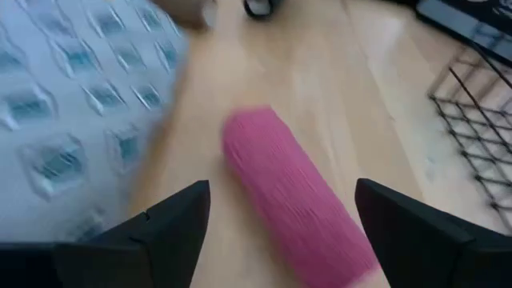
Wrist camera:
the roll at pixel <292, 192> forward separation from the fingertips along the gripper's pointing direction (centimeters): 1.3
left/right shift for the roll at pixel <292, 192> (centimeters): 0.6 right
